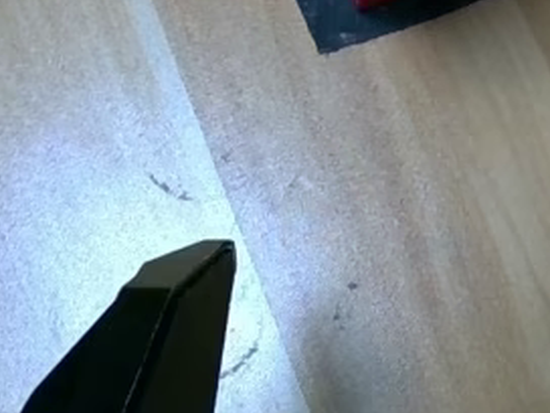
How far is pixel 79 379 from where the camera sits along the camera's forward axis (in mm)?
90

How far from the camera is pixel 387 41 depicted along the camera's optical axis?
188 mm

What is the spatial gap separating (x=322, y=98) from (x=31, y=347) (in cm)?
8.4

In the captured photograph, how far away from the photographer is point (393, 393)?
16.7cm

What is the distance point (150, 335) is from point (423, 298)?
9.0cm

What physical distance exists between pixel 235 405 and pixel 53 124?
7.6 centimetres

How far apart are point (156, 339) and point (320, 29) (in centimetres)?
11.4

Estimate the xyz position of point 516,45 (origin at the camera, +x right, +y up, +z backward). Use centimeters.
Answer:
(5.7, 3.8, -18.5)

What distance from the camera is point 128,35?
7.68 inches

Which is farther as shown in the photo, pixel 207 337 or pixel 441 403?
pixel 441 403

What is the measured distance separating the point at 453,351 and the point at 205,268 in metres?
0.076

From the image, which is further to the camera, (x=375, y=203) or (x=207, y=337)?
(x=375, y=203)

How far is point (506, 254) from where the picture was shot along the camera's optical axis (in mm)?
172

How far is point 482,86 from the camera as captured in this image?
18.3 centimetres

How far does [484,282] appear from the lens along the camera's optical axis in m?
0.171

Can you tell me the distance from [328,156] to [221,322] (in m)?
0.072

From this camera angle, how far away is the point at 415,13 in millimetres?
189

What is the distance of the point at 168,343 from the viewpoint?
96mm

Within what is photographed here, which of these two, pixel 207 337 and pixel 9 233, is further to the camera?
pixel 9 233

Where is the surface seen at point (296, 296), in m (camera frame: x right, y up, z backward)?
(0.005, -0.020, -0.176)

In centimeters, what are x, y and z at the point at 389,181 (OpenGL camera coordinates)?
(2.6, 0.6, -18.0)
